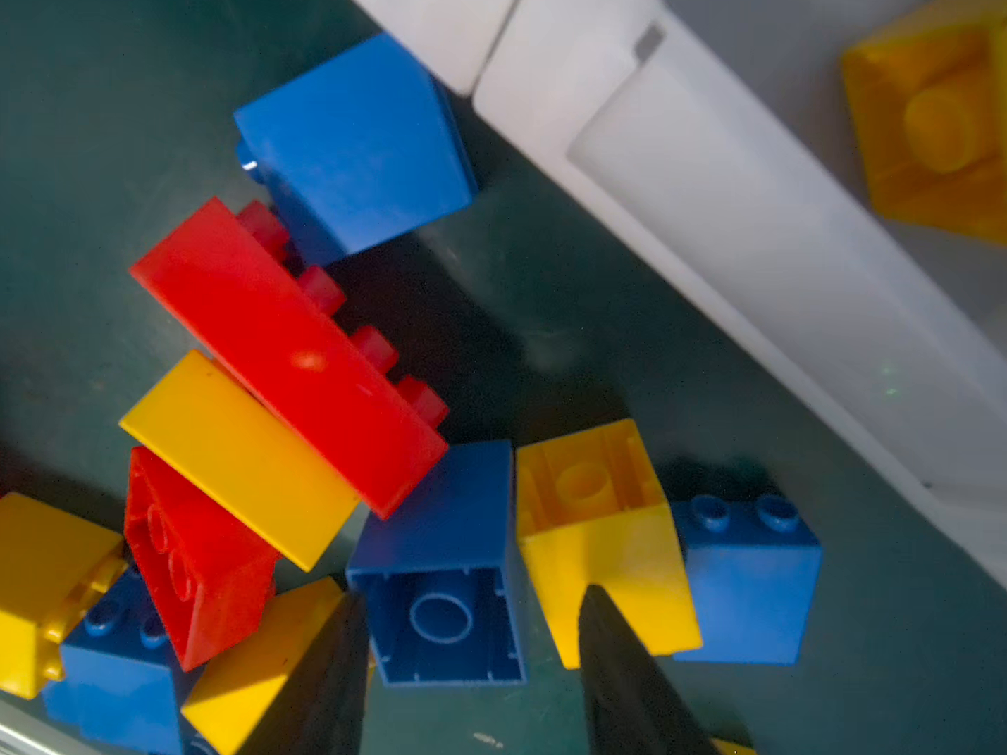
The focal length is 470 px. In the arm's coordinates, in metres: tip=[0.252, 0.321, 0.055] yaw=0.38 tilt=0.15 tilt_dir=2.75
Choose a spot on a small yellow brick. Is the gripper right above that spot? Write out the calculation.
Small yellow brick: pixel (246, 672)
Going straight down, the gripper lands at: (459, 598)
Error right in the picture ≈ -0.060 m
Error up in the picture ≈ -0.046 m
Picture right, in the arm's axes = (cos(yaw), sin(yaw)) = (cos(0.38), sin(0.38)) = (0.929, 0.371)
Picture up, in the arm's axes = (-sin(yaw), cos(yaw)) = (-0.371, 0.929)
Move = error right · picture right + error up · picture up = -0.060 · (0.929, 0.371) + (-0.046) · (-0.371, 0.929) = (-0.039, -0.065) m
Goal = tip + move = (0.252, 0.321) + (-0.039, -0.065) = (0.213, 0.256) m
Distance to move = √((-0.039)² + (-0.065)²) = 0.076 m
Lined up (within 0.02 m)? 0.076 ≥ 0.02, so no
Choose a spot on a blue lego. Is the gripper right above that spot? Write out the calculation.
Blue lego: pixel (435, 567)
Going straight down, the gripper lands at: (459, 598)
Error right in the picture ≈ -0.004 m
Error up in the picture ≈ 0.010 m
Picture right, in the arm's axes = (cos(yaw), sin(yaw)) = (cos(0.38), sin(0.38)) = (0.929, 0.371)
Picture up, in the arm's axes = (-sin(yaw), cos(yaw)) = (-0.371, 0.929)
Move = error right · picture right + error up · picture up = -0.004 · (0.929, 0.371) + 0.010 · (-0.371, 0.929) = (-0.007, 0.008) m
Goal = tip + move = (0.252, 0.321) + (-0.007, 0.008) = (0.245, 0.329) m
Distance to move = √((-0.007)² + 0.008²) = 0.011 m
Lined up (within 0.02 m)? 0.011 < 0.02, so yes
